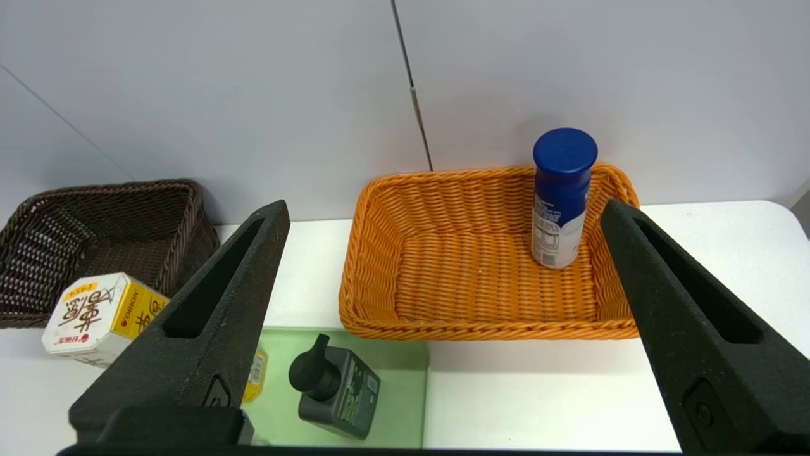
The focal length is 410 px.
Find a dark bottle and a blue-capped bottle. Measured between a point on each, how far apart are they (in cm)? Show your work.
Dark bottle: at (333, 377), depth ≈ 33.4 cm
Blue-capped bottle: at (564, 152), depth ≈ 33.0 cm
Gap across the image ≈ 26.1 cm
Depth gap = 33.4 − 33.0 = 0.4 cm
Distance = √(gap across the image² + depth gap²) = √(26.1² + 0.4²) = 26.1 cm
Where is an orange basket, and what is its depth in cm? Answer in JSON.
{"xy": [445, 279], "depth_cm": 48.7}
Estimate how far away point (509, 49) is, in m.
0.35
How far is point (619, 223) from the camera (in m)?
0.11
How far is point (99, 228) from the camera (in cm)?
62.1
